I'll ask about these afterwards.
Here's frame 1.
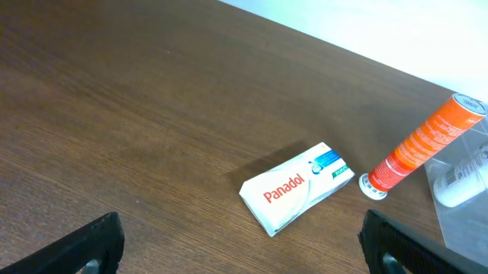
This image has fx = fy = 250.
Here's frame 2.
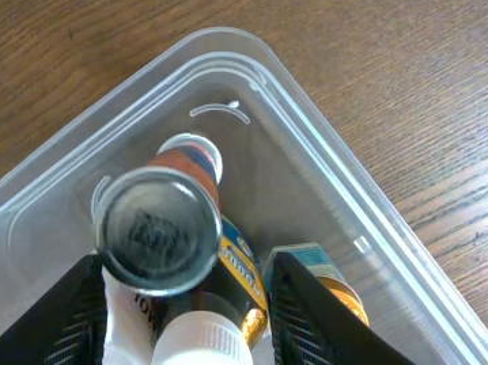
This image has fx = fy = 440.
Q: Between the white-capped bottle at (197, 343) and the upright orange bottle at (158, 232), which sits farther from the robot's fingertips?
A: The white-capped bottle
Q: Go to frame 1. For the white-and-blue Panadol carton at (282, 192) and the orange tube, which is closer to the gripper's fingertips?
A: The white-and-blue Panadol carton
